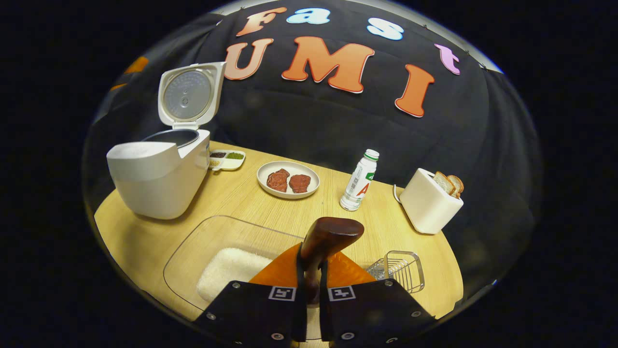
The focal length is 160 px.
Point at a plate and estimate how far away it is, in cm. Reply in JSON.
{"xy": [295, 168], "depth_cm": 58.3}
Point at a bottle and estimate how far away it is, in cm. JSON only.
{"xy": [357, 187], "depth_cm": 39.7}
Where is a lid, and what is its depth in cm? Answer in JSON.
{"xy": [198, 108], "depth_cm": 33.9}
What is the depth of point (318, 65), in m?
0.50
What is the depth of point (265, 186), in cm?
42.9
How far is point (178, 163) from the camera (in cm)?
21.4
